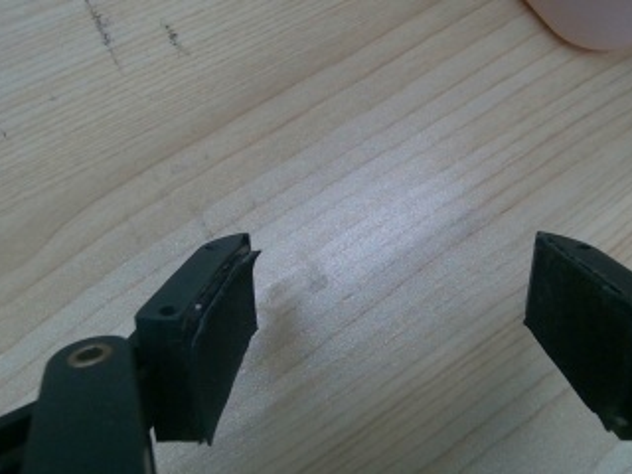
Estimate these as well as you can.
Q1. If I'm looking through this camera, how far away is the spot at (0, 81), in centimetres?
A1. 15.5 centimetres

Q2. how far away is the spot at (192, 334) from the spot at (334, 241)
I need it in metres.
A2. 0.066 metres

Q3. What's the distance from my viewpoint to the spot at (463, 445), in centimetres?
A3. 11.0 centimetres

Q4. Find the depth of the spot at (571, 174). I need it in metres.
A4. 0.129 metres

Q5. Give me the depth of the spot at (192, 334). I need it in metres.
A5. 0.071 metres

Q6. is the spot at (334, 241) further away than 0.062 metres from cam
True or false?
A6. true

